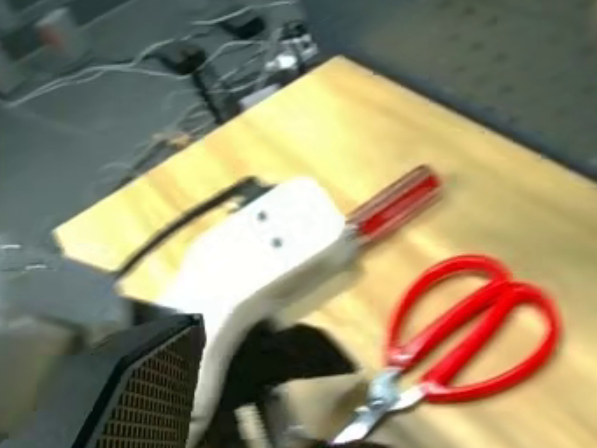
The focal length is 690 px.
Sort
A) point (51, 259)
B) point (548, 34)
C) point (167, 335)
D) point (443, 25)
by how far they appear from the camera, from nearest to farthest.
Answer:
1. point (167, 335)
2. point (51, 259)
3. point (548, 34)
4. point (443, 25)

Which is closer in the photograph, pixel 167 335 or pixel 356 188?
pixel 167 335

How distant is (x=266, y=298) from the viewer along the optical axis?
0.777 feet

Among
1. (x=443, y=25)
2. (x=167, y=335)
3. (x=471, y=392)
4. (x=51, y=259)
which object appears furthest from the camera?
(x=443, y=25)

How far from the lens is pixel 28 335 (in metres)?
0.21

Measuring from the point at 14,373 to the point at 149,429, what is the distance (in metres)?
0.15

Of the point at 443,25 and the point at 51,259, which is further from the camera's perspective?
the point at 443,25

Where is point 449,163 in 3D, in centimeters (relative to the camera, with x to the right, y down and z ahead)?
(10.2, -4.0, 46.3)

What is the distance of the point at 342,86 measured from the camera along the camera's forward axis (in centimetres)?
59.0

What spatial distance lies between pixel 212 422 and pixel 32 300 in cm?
7.9

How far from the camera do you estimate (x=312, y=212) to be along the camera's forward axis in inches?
9.44

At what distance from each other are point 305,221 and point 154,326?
14.5cm

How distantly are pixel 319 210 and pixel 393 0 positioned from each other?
30.7 cm

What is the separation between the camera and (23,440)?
7.0cm

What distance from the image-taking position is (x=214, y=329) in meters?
0.24

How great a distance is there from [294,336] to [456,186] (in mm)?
195

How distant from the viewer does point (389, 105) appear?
54.2cm

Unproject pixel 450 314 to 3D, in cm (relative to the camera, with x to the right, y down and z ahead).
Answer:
(8.1, 4.8, 35.8)

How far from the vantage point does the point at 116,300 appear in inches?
9.24

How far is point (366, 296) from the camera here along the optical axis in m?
0.40

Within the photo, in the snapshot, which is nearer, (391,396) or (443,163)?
(391,396)

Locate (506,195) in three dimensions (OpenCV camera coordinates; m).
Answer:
(0.129, -0.018, 0.418)
